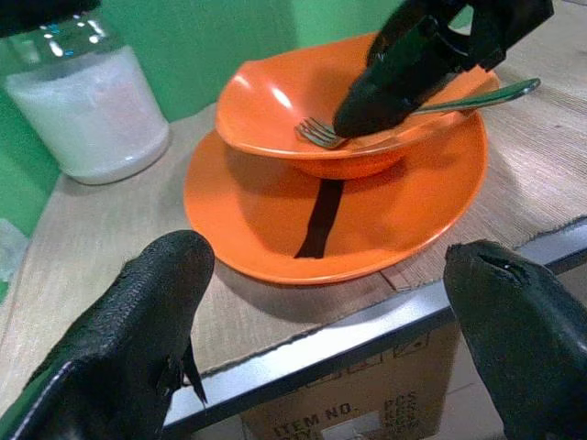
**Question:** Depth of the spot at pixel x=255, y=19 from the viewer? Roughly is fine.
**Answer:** 384 millimeters

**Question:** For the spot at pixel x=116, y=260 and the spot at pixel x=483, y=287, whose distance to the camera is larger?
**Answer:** the spot at pixel x=116, y=260

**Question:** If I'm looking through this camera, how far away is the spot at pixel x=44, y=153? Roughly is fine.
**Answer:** 339 millimeters

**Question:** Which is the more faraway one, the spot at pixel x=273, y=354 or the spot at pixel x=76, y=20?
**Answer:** the spot at pixel x=76, y=20

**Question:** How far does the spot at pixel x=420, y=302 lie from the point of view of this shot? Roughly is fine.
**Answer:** 192 millimeters

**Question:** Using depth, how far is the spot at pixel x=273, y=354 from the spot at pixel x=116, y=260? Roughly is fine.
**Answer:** 138 millimeters

